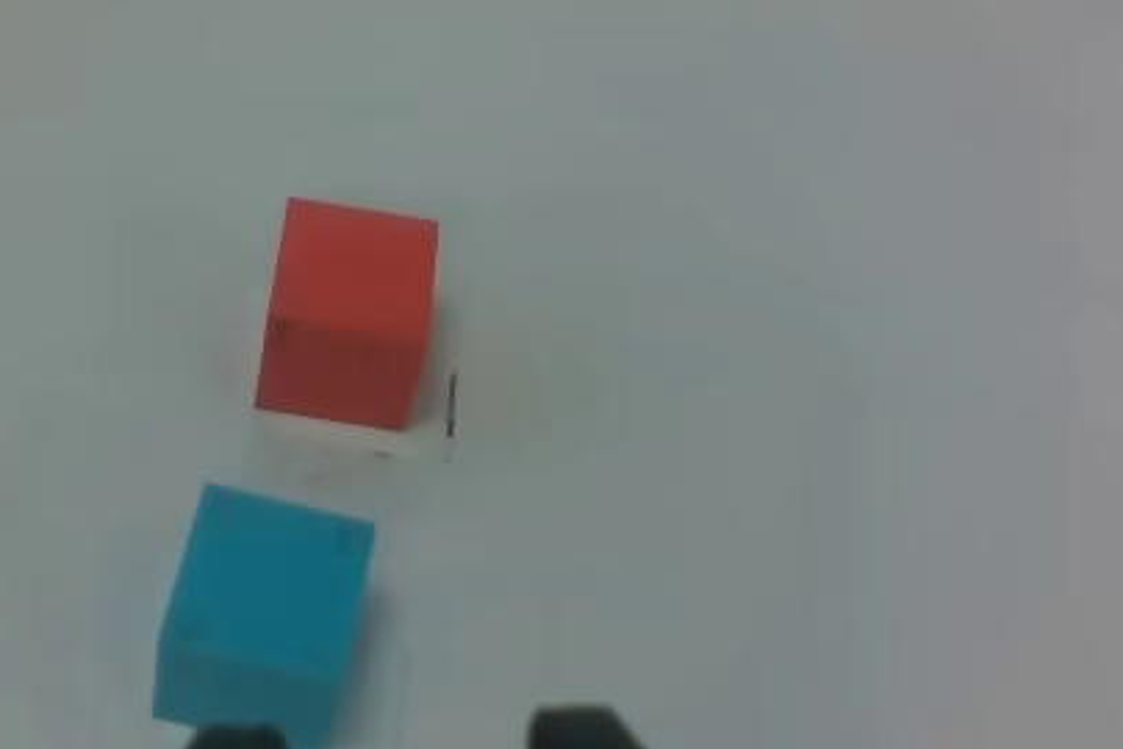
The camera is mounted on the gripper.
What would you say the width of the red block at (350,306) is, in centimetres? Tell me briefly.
Edge to edge, the red block at (350,306) spans 4.0 centimetres.
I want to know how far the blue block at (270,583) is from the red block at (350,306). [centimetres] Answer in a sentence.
A straight line from the blue block at (270,583) to the red block at (350,306) would be 7.8 centimetres long.
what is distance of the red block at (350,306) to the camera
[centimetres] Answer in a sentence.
Relative to the camera, the red block at (350,306) sits at a depth of 40.8 centimetres.
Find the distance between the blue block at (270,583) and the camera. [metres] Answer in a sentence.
In this image, the depth of the blue block at (270,583) is roughly 0.364 metres.
